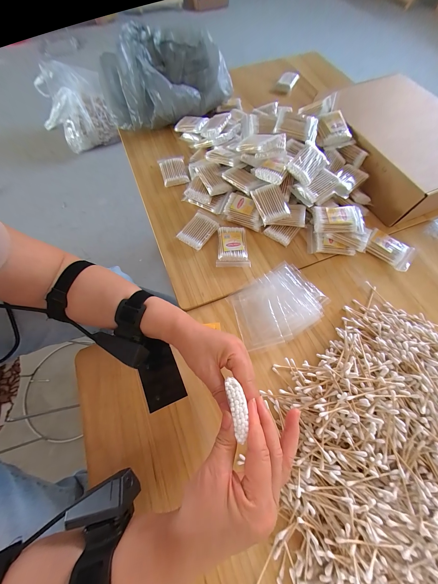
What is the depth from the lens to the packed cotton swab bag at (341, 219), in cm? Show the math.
Edges: (313, 219), (363, 218)
Actual size parallel to the image plane ≈ 9.7 cm
Apparent size = sqrt((363 - 313)^2 + (219 - 218)^2) = 50 px
Focal length ≈ 200 px
Depth = focal length * actual size / apparent size = 200 * 9.7 / 50 = 38.8 cm
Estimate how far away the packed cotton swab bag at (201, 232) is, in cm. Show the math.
Edges: (212, 215), (187, 244)
Actual size parallel to the image plane ≈ 8.3 cm
Apparent size = sqrt((212 - 187)^2 + (244 - 215)^2) = 38 px
Depth = focal length * actual size / apparent size = 200 * 8.3 / 38 = 43.7 cm
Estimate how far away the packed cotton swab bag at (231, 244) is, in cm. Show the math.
Edges: (233, 226), (233, 266)
Actual size parallel to the image plane ≈ 8.0 cm
Apparent size = 266 - 226 = 40 px
Depth = focal length * actual size / apparent size = 200 * 8.0 / 40 = 40.0 cm
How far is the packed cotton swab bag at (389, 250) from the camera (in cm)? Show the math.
Edges: (368, 240), (411, 262)
Actual size parallel to the image plane ≈ 9.7 cm
Apparent size = sqrt((411 - 368)^2 + (262 - 240)^2) = 48 px
Depth = focal length * actual size / apparent size = 200 * 9.7 / 48 = 40.4 cm
